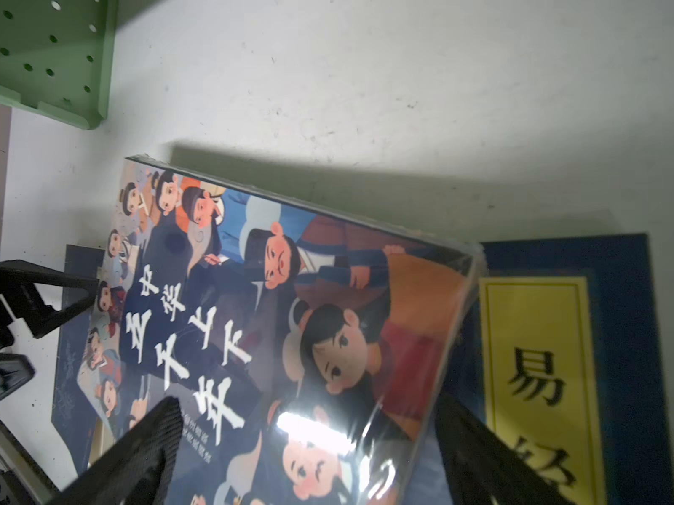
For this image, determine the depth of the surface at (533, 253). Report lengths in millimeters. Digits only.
104
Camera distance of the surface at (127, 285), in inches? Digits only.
7.2
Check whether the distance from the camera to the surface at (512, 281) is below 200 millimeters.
yes
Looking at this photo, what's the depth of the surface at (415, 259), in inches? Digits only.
3.9
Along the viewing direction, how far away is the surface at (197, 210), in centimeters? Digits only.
15.2
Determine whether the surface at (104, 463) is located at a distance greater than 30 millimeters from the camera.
yes
